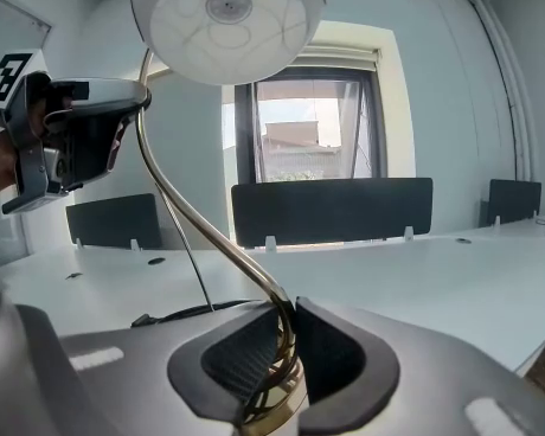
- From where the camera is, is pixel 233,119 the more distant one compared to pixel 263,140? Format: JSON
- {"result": false}
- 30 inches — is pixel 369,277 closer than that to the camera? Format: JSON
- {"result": true}
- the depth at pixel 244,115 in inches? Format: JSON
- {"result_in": 33.8}
